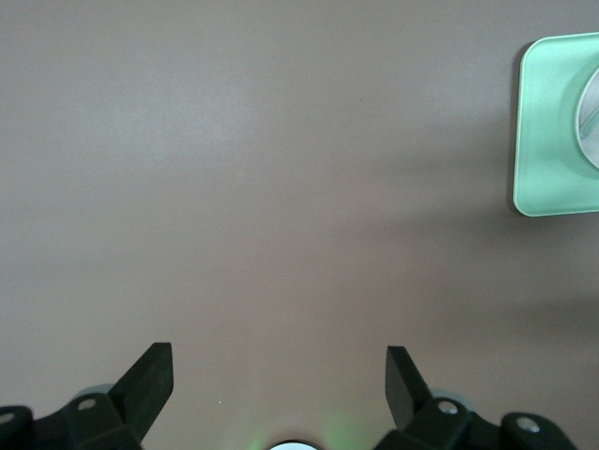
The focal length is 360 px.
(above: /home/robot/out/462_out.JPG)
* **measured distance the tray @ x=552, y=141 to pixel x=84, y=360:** 34.9 inches
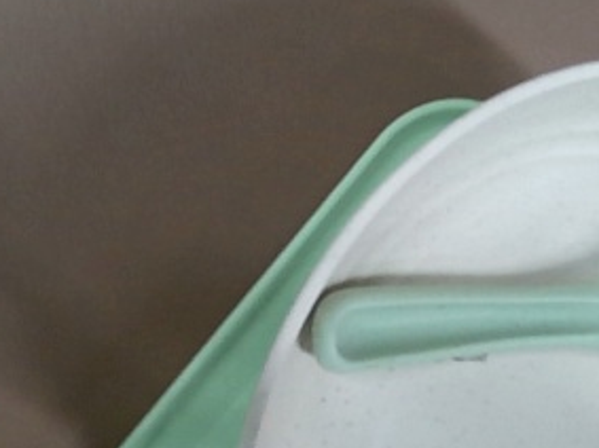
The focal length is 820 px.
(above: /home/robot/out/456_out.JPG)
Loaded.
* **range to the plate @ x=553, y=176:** 7.5 inches
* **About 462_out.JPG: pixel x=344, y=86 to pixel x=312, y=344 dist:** 17.2 inches
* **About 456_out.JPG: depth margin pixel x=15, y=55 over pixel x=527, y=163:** 3.1 inches
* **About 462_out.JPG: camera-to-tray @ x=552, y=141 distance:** 22.1 inches
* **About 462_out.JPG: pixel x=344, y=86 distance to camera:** 21.6 inches
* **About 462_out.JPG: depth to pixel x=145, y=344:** 25.8 inches
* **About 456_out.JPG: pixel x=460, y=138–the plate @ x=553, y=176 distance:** 1.2 inches
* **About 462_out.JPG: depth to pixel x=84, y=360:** 26.2 inches
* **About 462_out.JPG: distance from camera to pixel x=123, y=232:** 23.9 inches
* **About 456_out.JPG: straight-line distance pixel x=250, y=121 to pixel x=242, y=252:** 1.8 inches
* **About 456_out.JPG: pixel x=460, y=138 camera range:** 6.9 inches
